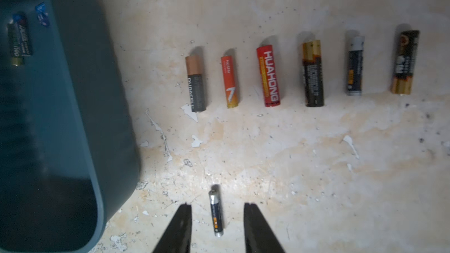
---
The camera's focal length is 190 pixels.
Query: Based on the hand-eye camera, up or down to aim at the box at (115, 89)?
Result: Up.
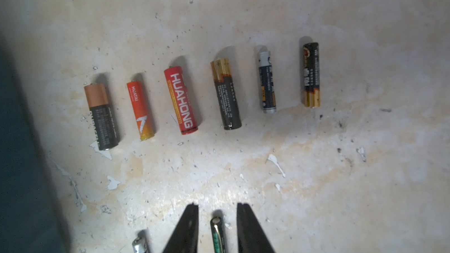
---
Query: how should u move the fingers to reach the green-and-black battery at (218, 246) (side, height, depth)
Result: 0.3 centimeters right, 7.0 centimeters down, 2.7 centimeters forward.
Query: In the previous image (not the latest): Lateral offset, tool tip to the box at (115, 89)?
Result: 9.7 centimeters left.
